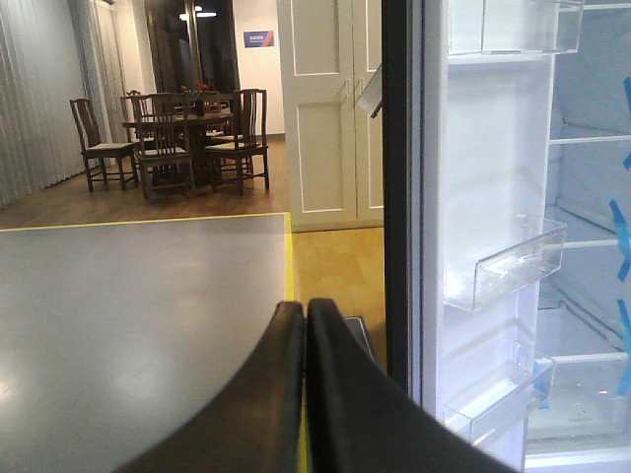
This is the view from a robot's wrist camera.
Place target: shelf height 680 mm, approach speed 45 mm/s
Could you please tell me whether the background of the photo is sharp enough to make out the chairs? Yes, the chairs in the background are clear enough to make out.
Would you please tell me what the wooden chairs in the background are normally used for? They are normally used for sitting on, such as at a table.
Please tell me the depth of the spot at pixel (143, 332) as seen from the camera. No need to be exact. 2.2m
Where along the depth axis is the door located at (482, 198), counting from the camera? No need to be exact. 0.9m
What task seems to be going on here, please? Opening or closing a fridge
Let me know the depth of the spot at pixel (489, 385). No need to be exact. 1.0m
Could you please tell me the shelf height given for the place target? The shelf height given is 680 mm.
